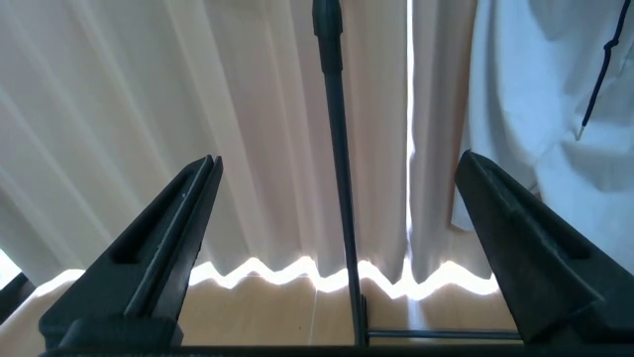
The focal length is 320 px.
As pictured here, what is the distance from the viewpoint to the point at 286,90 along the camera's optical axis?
70.4 centimetres

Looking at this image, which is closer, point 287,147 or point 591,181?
point 591,181

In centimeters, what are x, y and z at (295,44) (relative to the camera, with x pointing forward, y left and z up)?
(62.5, 3.5, 25.7)

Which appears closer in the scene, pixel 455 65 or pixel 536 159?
pixel 536 159

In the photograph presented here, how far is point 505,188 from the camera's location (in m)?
0.116

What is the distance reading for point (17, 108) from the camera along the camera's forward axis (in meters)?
0.785

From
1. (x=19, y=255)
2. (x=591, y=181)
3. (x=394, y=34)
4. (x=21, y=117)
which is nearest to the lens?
(x=591, y=181)

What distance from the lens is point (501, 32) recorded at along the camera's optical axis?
1.661ft

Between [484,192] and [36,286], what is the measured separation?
5.036ft

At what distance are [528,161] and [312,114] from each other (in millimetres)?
406

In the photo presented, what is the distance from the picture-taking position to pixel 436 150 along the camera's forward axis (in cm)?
73.2

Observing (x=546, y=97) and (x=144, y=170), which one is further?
(x=144, y=170)

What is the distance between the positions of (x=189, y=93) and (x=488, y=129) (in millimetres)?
627

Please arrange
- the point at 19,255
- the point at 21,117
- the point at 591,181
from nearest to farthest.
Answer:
the point at 591,181
the point at 21,117
the point at 19,255

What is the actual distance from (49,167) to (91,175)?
0.372 ft

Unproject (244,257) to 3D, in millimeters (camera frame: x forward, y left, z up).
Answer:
(1059, 228, -262)

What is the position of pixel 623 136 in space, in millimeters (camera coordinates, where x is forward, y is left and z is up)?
(365, -353, 46)

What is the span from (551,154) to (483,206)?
16.65 inches

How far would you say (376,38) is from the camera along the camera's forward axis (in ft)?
1.979

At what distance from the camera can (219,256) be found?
102.0 cm

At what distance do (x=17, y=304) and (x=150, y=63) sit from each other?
102.3 cm

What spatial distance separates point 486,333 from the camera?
804mm

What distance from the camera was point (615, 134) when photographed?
0.373m
